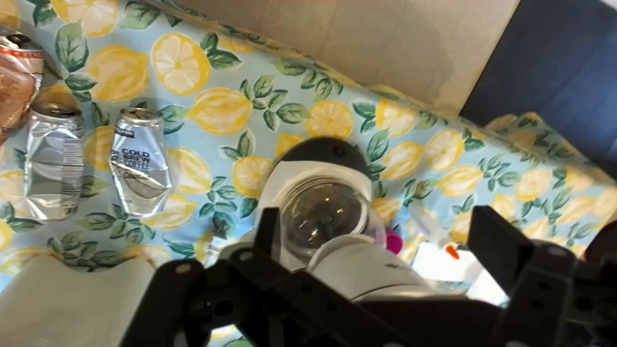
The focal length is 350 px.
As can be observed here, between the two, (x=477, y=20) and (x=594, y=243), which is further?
(x=477, y=20)

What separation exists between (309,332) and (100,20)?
49.6cm

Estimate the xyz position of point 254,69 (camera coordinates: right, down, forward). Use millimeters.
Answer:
(-81, -152, 504)

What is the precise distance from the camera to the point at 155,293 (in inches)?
3.78

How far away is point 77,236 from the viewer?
555 mm

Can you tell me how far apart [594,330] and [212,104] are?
19.16 inches

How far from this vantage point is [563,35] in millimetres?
1437

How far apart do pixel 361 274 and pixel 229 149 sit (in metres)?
0.299

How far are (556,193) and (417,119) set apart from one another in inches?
15.32

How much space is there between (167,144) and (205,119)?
6.7 centimetres

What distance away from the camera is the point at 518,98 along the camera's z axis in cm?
152.2

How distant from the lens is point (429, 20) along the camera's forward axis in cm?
130.4

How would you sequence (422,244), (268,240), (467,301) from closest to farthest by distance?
(467,301)
(268,240)
(422,244)

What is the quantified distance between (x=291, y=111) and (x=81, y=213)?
1.173 feet

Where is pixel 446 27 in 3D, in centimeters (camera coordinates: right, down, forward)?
(50.8, -56.0, 132.8)

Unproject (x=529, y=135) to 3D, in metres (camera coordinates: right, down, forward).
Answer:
(0.628, -0.118, 1.016)

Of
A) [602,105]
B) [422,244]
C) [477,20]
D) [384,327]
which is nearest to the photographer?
[384,327]

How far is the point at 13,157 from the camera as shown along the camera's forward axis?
49.0cm

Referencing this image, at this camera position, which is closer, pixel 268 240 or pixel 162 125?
pixel 268 240

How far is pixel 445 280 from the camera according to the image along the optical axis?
77.3 cm

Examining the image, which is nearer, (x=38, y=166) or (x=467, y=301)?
(x=467, y=301)

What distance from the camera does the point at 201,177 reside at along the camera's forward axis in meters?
0.555

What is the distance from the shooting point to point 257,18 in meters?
1.188
